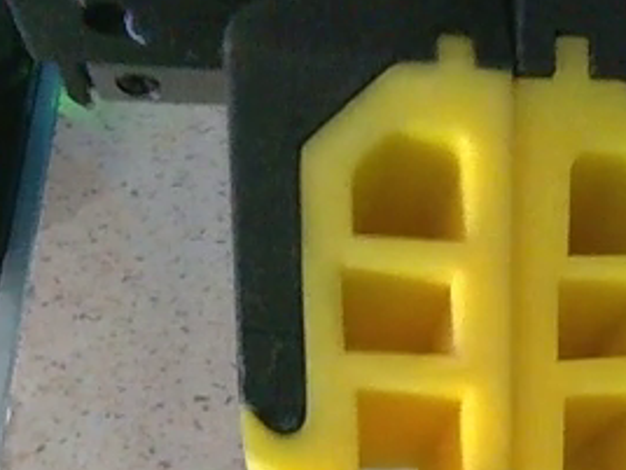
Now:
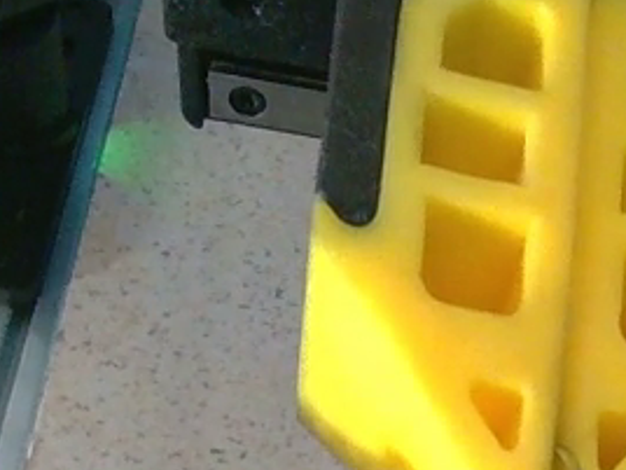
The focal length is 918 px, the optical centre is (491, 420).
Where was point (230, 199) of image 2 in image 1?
[198, 127]
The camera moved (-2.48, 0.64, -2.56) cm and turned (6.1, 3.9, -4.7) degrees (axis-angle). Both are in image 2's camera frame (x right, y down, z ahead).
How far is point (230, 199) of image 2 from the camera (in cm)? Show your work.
Match in image 1: (198, 127)
Lens distortion: small
Corrected for the turn = (198, 127) rotated by (-6.1, -3.9, 4.7) degrees = (158, 201)
Shift in x = 158 - 230 = -72 px
Pixels from centre = 158 - 491 = -333 px
Depth = (focal length × move right - pixels from centre × move ahead) / shift = (918 × (-2.48) - (-333) × (-2.56)) / (-72) = (-2276.64 - 852.48) / (-72) = -3129.12 / (-72) = 43.5 cm
